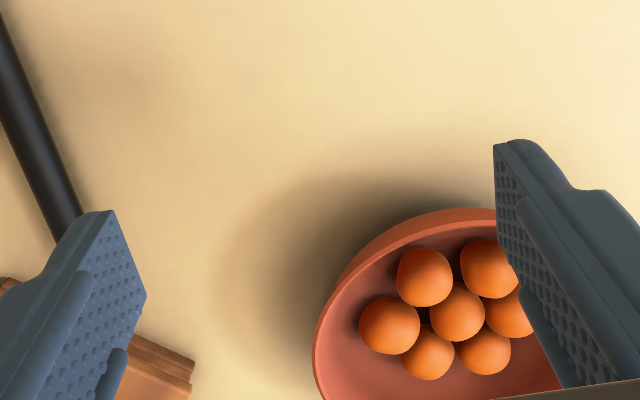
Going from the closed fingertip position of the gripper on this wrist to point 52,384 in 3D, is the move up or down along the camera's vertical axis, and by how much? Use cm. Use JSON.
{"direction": "down", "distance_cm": 2.7}

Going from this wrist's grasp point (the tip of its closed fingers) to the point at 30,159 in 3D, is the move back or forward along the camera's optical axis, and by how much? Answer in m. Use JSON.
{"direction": "forward", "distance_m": 0.083}

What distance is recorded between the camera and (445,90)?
24.2 cm

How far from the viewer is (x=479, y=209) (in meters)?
0.239

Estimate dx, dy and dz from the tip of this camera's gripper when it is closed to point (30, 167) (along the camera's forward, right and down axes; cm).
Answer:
(8.4, -11.3, -1.9)

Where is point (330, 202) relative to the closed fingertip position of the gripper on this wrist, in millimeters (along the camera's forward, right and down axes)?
(112, 7, -5)

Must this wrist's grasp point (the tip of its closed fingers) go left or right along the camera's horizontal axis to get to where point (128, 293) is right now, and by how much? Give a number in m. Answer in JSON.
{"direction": "left", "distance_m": 0.046}

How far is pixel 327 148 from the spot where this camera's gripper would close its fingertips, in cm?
10.4

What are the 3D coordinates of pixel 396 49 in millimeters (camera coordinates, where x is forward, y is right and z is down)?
(234, 30, -59)

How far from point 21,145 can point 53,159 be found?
0.51 inches

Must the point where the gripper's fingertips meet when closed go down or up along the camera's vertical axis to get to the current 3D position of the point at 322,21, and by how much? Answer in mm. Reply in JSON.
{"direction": "up", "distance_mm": 75}

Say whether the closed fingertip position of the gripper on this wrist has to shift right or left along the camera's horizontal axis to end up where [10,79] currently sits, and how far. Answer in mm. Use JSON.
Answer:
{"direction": "left", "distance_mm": 113}

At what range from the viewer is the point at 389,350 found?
265 mm

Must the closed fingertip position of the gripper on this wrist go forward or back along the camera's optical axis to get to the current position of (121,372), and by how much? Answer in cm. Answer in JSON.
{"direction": "back", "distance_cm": 2.1}

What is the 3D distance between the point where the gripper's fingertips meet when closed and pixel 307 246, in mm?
124

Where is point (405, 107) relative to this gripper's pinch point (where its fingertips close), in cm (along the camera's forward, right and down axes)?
(9.2, 3.8, -4.4)

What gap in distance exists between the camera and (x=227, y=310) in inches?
11.53

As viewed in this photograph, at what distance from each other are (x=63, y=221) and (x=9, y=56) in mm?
69

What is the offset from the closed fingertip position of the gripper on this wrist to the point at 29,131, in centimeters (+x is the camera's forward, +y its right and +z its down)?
(7.8, -11.0, -3.3)
